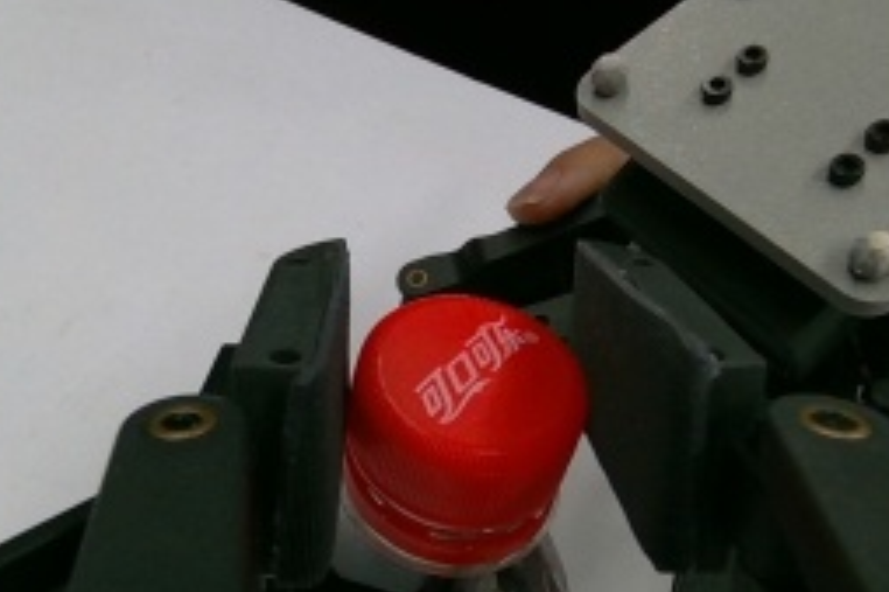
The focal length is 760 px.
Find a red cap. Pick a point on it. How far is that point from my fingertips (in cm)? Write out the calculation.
Where the fingertips would meet: pixel (474, 348), depth ≈ 11.4 cm
Red cap: pixel (467, 408), depth ≈ 9.3 cm
Forward = object depth − fingertip depth = 9.3 − 11.4 = -2.1 cm
Right of the fingertips ≈ -0.3 cm
Down from the fingertips ≈ 0.6 cm
Distance = √(forward² + right² + down²) = √((-2.1)² + (-0.3)² + 0.6²) = 2.2 cm
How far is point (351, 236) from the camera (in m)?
0.403
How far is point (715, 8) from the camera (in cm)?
12.3
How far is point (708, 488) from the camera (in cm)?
8.2
